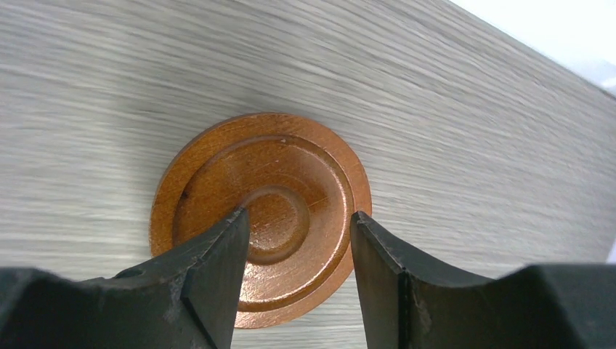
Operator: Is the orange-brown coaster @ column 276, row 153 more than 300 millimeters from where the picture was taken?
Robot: No
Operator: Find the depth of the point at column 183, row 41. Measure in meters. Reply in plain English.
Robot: The point at column 183, row 41 appears at a camera distance of 0.129 meters.
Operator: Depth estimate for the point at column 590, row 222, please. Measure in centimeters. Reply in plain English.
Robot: From the viewpoint of this photo, the point at column 590, row 222 is 27.9 centimeters away.
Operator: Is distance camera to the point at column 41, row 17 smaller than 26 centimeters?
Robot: Yes
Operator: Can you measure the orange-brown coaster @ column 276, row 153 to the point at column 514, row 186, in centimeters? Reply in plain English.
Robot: As the crow flies, the orange-brown coaster @ column 276, row 153 to the point at column 514, row 186 is 18.8 centimeters.
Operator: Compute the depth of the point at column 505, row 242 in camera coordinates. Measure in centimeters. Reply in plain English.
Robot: The point at column 505, row 242 appears at a camera distance of 24.0 centimeters.
